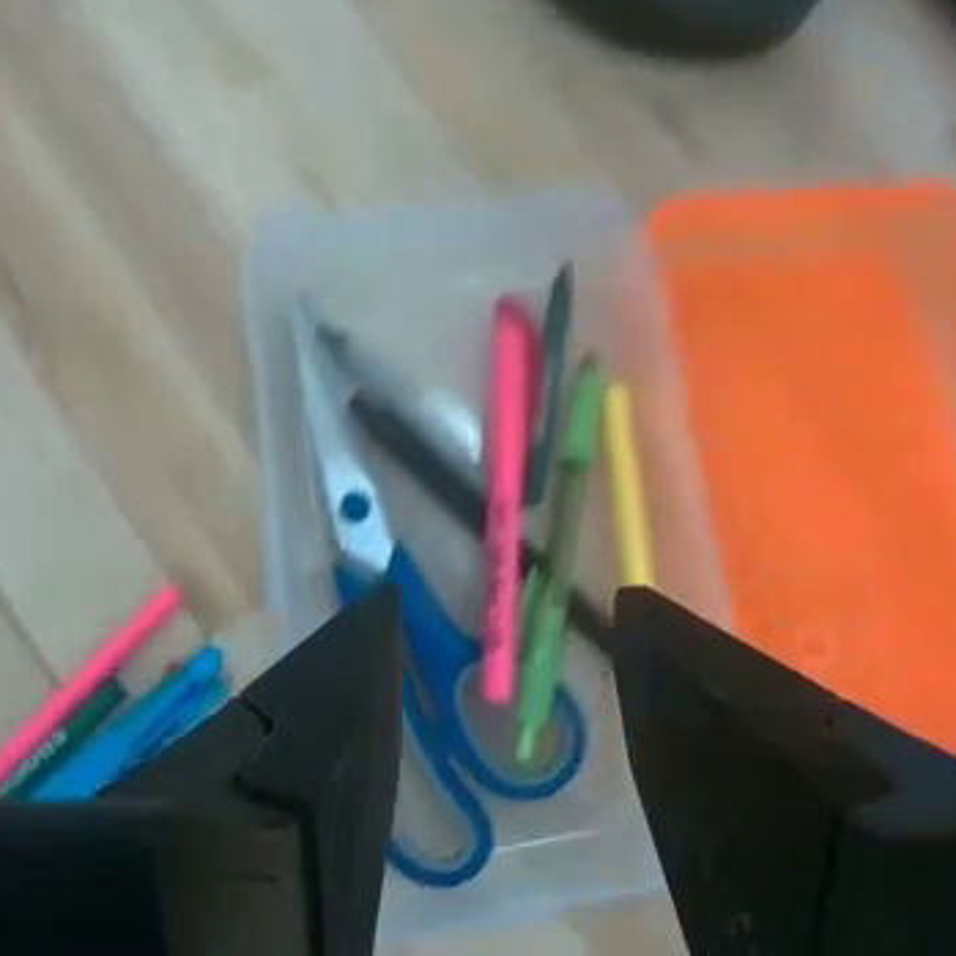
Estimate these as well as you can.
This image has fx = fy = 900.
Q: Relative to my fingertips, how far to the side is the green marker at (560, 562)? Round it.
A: right: 3 centimeters
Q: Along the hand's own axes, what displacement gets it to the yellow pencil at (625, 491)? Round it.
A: right: 5 centimeters, down: 5 centimeters, forward: 17 centimeters
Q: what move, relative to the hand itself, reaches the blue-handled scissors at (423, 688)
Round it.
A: left: 1 centimeter, down: 11 centimeters, forward: 14 centimeters
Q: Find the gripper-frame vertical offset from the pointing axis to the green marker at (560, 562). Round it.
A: down: 7 centimeters
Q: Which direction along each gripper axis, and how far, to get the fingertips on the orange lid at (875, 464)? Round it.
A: right: 15 centimeters, down: 6 centimeters, forward: 21 centimeters
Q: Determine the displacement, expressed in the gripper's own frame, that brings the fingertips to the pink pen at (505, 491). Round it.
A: right: 1 centimeter, down: 5 centimeters, forward: 17 centimeters
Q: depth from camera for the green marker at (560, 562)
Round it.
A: 28 centimeters
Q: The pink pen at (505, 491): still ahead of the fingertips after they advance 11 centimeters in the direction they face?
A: yep
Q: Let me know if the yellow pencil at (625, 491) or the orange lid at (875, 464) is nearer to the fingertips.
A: the yellow pencil
